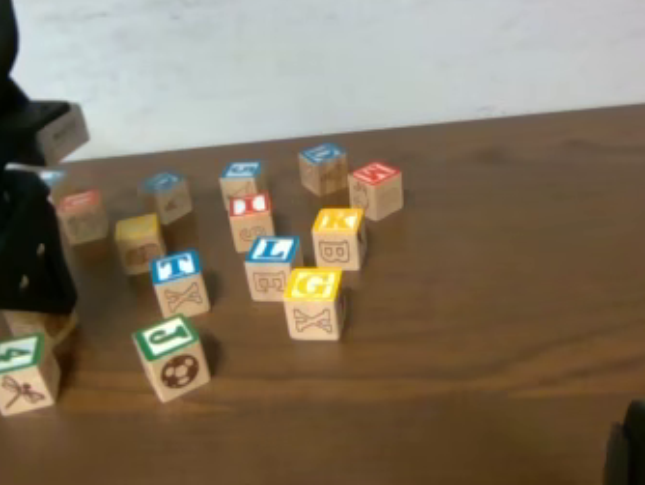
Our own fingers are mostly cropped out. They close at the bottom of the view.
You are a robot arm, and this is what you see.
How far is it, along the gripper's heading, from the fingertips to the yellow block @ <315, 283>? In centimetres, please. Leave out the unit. 24.1
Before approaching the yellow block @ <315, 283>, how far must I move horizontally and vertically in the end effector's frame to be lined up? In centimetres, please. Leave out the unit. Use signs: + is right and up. 1.5, -9.8
